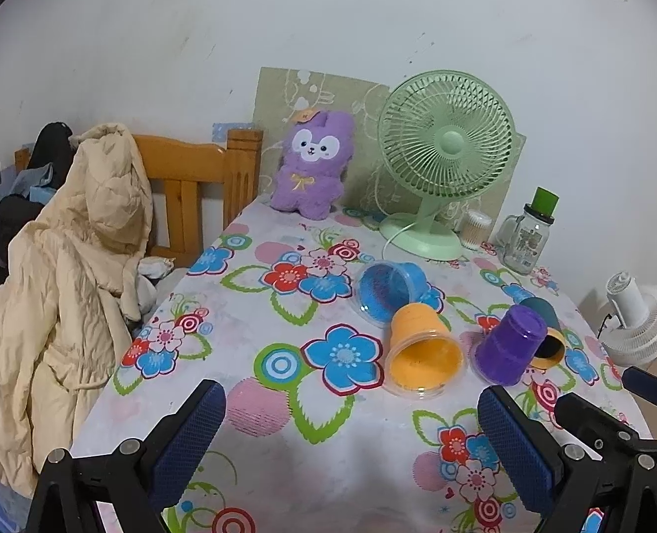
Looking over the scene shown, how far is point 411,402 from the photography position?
260 mm

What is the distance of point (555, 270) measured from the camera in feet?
2.276

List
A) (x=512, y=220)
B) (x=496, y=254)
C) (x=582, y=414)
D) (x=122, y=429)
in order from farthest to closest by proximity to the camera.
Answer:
(x=496, y=254), (x=512, y=220), (x=122, y=429), (x=582, y=414)

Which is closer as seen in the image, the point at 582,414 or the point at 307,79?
the point at 582,414

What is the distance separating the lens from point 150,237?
0.721 metres

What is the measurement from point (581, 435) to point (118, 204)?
70.3 centimetres

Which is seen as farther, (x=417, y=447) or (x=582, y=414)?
(x=417, y=447)

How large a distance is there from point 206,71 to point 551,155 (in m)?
0.815

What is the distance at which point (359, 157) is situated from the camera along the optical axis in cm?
62.4

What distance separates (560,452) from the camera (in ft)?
0.175

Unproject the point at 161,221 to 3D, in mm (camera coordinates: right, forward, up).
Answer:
(-442, 712, 126)

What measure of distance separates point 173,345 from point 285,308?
0.136 meters

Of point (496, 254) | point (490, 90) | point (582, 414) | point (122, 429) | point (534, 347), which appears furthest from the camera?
point (496, 254)

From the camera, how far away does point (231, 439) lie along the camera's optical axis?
202mm

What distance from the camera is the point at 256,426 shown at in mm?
217

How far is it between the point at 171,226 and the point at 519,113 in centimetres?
87.2

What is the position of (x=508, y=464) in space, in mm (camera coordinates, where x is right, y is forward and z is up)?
(57, 69, -62)

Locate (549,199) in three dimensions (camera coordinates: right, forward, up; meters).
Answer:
(0.438, 0.483, 0.146)

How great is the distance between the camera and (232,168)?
60.5cm

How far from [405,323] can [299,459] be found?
0.155m

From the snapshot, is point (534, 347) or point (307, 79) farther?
point (307, 79)

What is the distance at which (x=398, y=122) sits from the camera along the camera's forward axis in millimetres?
411

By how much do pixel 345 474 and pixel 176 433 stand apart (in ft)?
0.561
